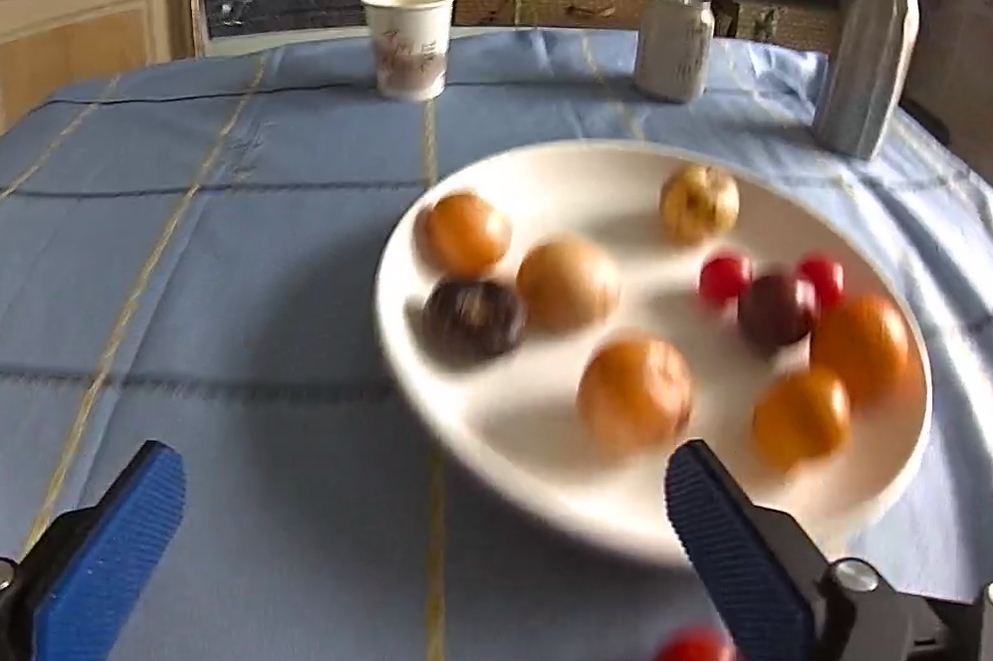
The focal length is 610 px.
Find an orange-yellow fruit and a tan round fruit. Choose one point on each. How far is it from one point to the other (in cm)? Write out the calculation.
Orange-yellow fruit: at (861, 340), depth ~ 20.2 cm
Tan round fruit: at (568, 283), depth ~ 25.3 cm
Offset in the image plane ~ 11.9 cm
Depth offset = 25.3 - 20.2 = 5.1 cm
Total distance = sqrt(offset in the image plane**2 + depth offset**2) = sqrt(11.9**2 + 5.1**2) = 12.9 cm
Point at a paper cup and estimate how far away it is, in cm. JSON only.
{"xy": [407, 17], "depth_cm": 42.8}
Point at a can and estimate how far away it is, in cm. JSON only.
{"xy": [678, 22], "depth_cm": 43.6}
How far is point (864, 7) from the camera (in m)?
0.353
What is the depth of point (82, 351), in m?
0.269
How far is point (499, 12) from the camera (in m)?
1.251
